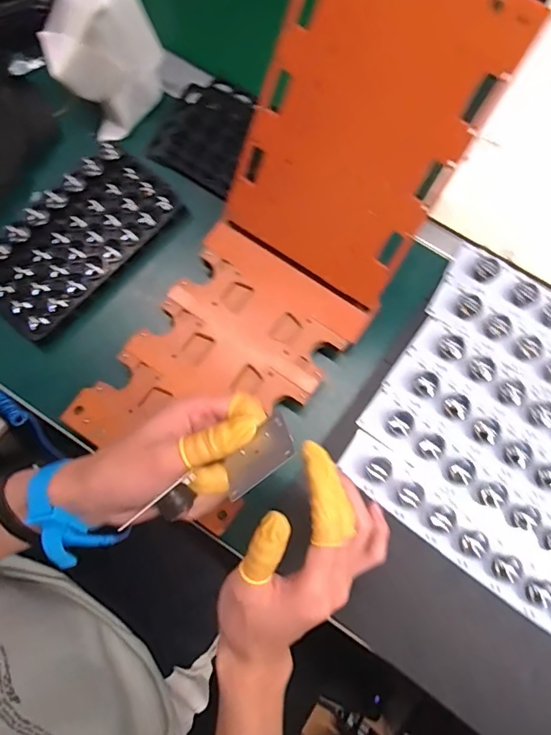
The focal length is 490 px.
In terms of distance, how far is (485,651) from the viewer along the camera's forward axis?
15.92 inches

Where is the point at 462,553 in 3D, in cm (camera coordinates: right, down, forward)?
(16.3, 16.2, 42.2)

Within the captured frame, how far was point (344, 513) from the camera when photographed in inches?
12.13

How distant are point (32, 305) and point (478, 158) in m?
0.471

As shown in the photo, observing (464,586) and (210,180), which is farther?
(210,180)

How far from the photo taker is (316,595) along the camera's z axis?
0.953 ft

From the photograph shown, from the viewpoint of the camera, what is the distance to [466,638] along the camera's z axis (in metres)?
0.409

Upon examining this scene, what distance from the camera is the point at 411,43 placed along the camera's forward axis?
0.320 m

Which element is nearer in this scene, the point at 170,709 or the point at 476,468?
the point at 476,468

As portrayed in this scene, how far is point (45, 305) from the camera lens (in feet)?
1.523

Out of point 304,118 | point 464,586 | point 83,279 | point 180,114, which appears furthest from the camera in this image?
point 180,114

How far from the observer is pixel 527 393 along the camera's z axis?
17.63 inches

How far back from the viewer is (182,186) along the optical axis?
50.3 centimetres

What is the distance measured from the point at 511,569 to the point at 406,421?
0.149 metres

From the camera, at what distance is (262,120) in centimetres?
39.3

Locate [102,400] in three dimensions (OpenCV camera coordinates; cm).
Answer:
(-15.0, 2.8, 43.2)

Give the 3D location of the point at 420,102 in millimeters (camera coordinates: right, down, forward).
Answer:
(101, -185, 339)

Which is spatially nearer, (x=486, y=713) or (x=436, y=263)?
(x=486, y=713)

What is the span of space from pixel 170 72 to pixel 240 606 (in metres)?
0.522

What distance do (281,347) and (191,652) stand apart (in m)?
0.369

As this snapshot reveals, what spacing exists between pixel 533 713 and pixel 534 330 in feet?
1.082

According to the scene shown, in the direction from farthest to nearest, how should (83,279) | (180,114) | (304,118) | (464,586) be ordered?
(180,114)
(83,279)
(464,586)
(304,118)

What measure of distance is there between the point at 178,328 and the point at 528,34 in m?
0.333
